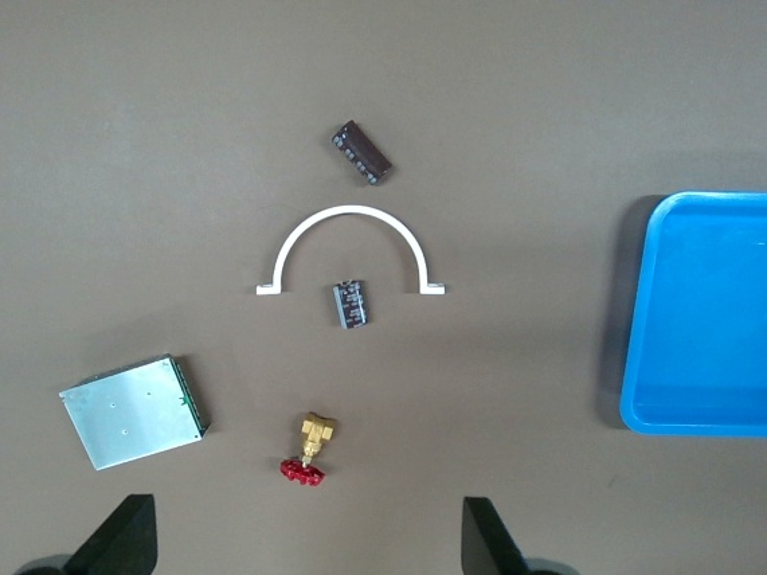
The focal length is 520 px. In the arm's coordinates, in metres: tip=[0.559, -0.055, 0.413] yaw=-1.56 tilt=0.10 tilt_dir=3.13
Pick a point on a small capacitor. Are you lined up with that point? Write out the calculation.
Small capacitor: pixel (347, 292)
Going straight down, the gripper lands at: (332, 312)
Offset right in the picture ~ 0.016 m
Offset up in the picture ~ 0.025 m
Picture right, in the arm's axes = (cos(yaw), sin(yaw)) = (cos(-1.56), sin(-1.56)) = (0.011, -1.000)
Picture up, in the arm's axes = (-sin(yaw), cos(yaw)) = (1.000, 0.011)
Move = offset right * picture right + offset up * picture up = 0.016 * (0.011, -1.000) + 0.025 * (1.000, 0.011) = (0.025, -0.016) m
New position = tip + move = (0.559, -0.055) + (0.025, -0.016) = (0.584, -0.071) m
Distance to move = sqrt(0.025**2 + (-0.016)**2) = 0.030 m
Lined up (within 0.02 m)? 0.030 >= 0.02, so no
